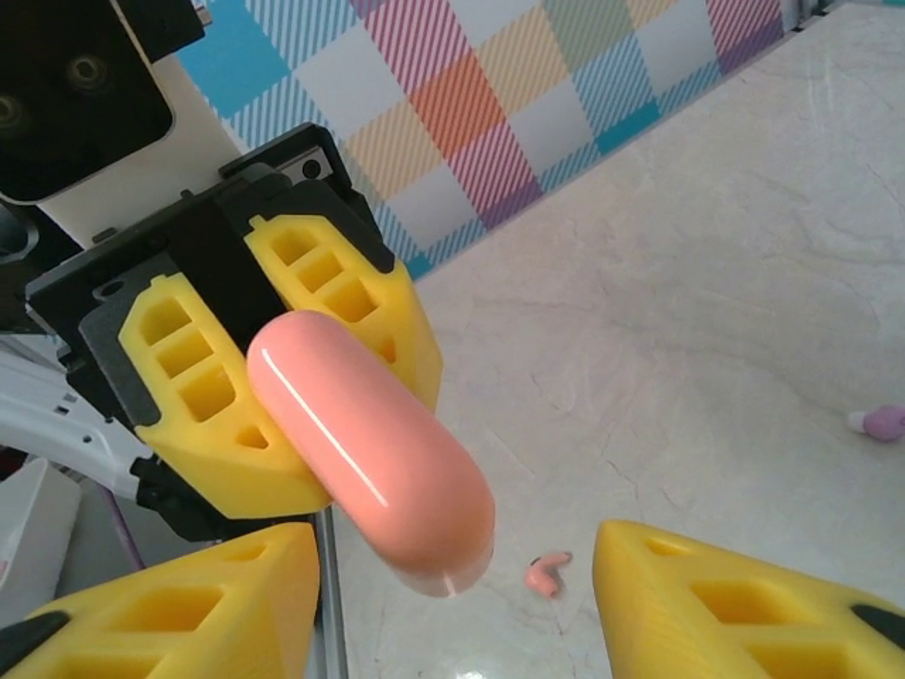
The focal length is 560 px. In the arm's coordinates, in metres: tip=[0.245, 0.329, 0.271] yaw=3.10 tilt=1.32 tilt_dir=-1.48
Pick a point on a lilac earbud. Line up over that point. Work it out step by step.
Lilac earbud: at (884, 419)
Going straight down, the gripper lands at: (454, 551)
Gap right in the image ≈ 0.142 m
Gap up in the image ≈ 0.147 m
Image right, in the arm's axes = (cos(yaw), sin(yaw)) = (cos(3.10), sin(3.10)) = (-0.999, 0.042)
Image up, in the arm's axes = (-sin(yaw), cos(yaw)) = (-0.042, -0.999)
Move = gap right × image right + gap up × image up = 0.142 × (-0.999, 0.042) + 0.147 × (-0.042, -0.999) = (-0.148, -0.141) m
Goal = tip + move = (0.245, 0.329) + (-0.148, -0.141) = (0.097, 0.188) m
Distance to move = √((-0.148)² + (-0.141)²) = 0.204 m
Lined up to begin with (within 0.02 m)? 0.204 ≥ 0.02, so no
